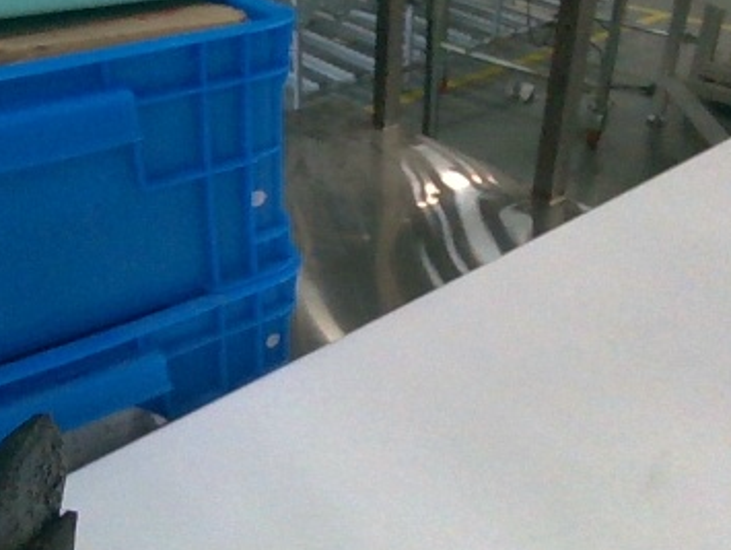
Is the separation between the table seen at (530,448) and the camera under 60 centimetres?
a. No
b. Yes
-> b
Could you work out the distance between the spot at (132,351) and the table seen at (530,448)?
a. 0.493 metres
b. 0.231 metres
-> b
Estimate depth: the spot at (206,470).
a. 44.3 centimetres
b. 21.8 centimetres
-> a
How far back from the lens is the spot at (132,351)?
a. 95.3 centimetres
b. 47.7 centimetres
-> b
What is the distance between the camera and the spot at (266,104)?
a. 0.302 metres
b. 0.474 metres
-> b
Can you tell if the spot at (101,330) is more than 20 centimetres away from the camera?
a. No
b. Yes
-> b
